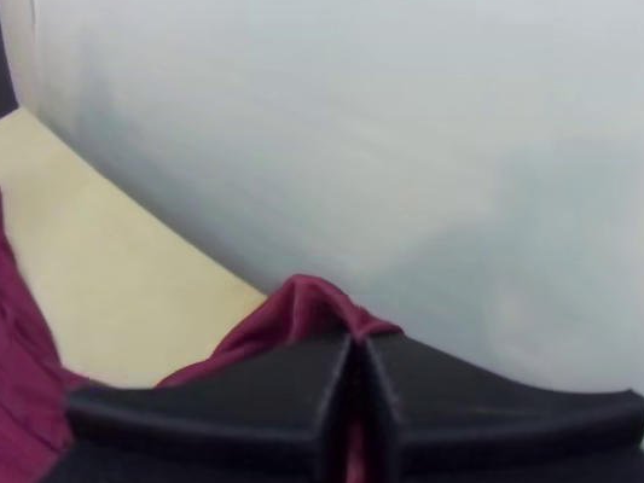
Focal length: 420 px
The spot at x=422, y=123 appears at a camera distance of 0.302 metres.
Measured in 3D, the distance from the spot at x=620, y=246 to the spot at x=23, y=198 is 0.592 metres.
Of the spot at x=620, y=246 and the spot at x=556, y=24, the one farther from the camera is the spot at x=620, y=246.
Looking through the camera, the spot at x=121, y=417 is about 0.039 metres away.
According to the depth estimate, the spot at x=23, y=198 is 0.394 metres from the camera.
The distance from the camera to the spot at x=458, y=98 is 0.273 metres.
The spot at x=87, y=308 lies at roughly 0.305 metres from the camera.
